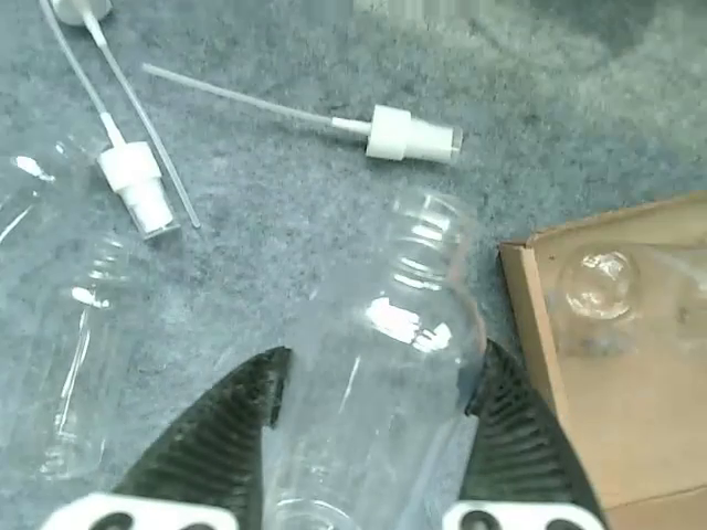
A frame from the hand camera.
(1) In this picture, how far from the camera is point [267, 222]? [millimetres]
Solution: 239 millimetres.
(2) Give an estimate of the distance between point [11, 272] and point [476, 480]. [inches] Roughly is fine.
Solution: 10 inches.
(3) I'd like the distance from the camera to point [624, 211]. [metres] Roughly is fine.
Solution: 0.20 metres.
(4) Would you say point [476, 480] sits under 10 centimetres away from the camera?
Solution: Yes.
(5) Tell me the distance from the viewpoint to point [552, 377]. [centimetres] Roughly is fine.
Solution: 20 centimetres.
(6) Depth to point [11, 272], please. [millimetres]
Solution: 241 millimetres.
